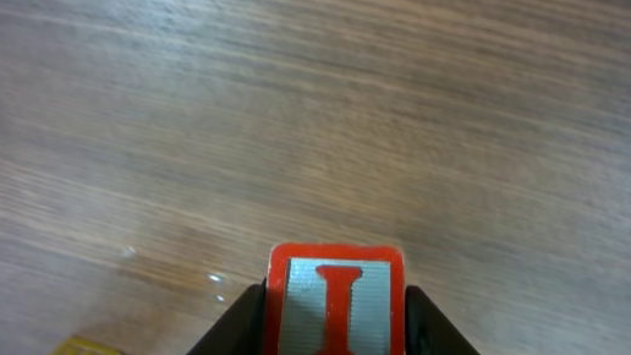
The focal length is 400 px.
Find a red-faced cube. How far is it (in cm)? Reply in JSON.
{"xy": [335, 284], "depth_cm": 8.5}
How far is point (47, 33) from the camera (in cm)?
15.6
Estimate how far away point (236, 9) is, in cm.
14.4
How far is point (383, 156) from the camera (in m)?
0.152
